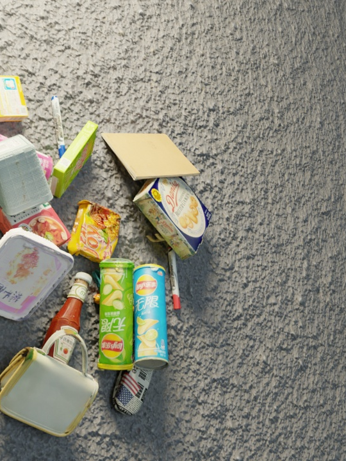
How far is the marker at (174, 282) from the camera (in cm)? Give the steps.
Edge pixels: (171, 248), (177, 309)
Actual span parallel to the image plane ≈ 14.2 cm
Span in the image = √((177 - 171)² + (309 - 248)²) = 61 px
Focal length ≈ 590 px
Depth = focal length × actual span / span in the image = 590 × 14.2 / 61 = 137.3 cm
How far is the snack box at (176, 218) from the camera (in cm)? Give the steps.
Edge pixels: (146, 180), (199, 245)
Actual span parallel to the image plane ≈ 19.2 cm
Span in the image = √((199 - 146)² + (245 - 180)²) = 84 px
Depth = focal length × actual span / span in the image = 590 × 19.2 / 84 = 134.9 cm
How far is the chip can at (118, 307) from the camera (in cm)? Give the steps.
Edge pixels: (115, 257), (115, 370)
Actual span parallel to the image plane ≈ 22.5 cm
Span in the image = 370 - 257 = 113 px
Depth = focal length × actual span / span in the image = 590 × 22.5 / 113 = 117.5 cm
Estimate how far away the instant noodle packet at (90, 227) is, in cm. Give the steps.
Edge pixels: (104, 206), (90, 260)
Actual span parallel to the image plane ≈ 11.6 cm
Span in the image = √((104 - 90)² + (260 - 206)²) = 56 px
Depth = focal length × actual span / span in the image = 590 × 11.6 / 56 = 122.2 cm
